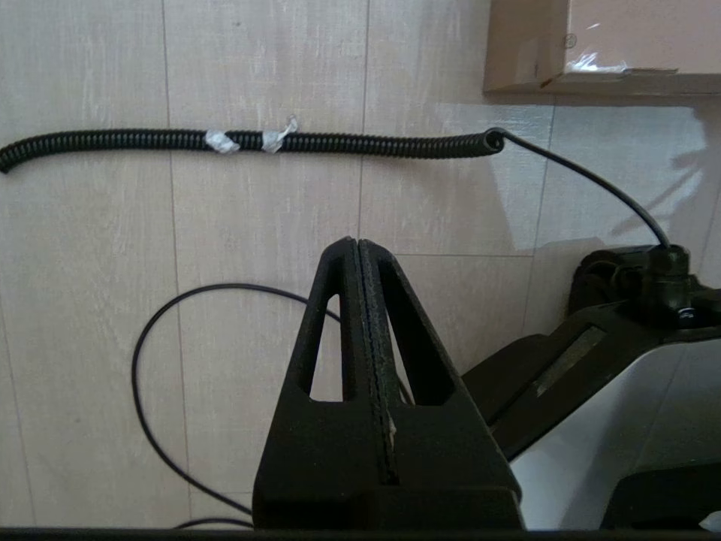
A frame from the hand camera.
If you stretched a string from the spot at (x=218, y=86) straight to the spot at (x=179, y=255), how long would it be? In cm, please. 18.4 cm
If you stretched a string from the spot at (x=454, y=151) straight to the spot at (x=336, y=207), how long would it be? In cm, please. 13.2 cm
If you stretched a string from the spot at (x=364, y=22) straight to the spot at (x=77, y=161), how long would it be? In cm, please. 32.6 cm
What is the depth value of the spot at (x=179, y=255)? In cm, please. 52.7 cm
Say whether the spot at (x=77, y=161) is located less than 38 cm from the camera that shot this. No
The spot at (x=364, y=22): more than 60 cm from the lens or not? No
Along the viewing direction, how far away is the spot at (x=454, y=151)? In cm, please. 47.8 cm
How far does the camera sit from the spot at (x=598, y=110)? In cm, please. 51.9 cm
